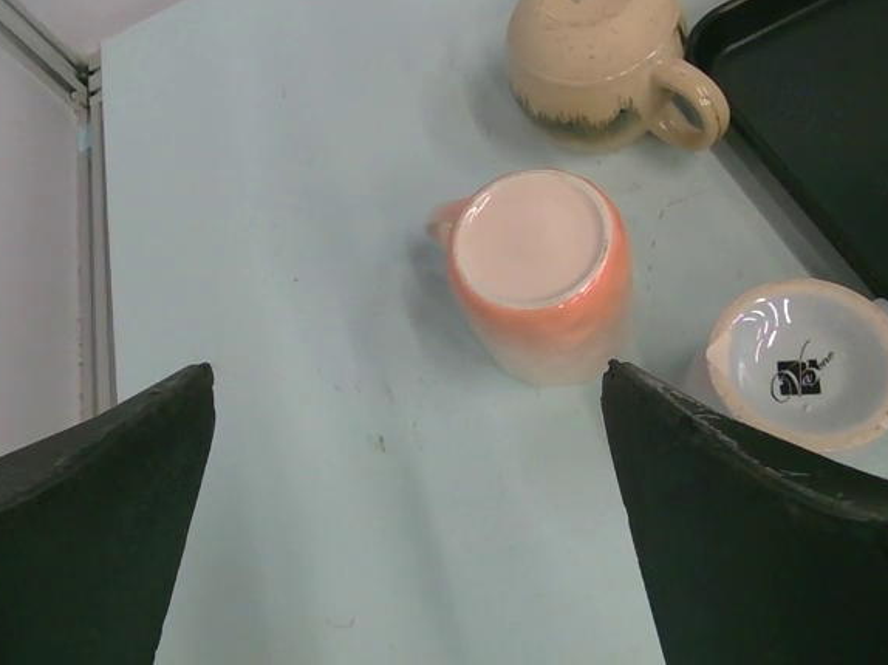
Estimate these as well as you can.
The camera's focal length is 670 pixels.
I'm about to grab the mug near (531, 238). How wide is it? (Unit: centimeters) Somewhere near 7.9 centimeters.
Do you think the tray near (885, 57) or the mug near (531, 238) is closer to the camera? the mug
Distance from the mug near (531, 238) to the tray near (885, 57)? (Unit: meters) 0.255 meters
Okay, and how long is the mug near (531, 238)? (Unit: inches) I'd put the mug near (531, 238) at 4.5 inches.
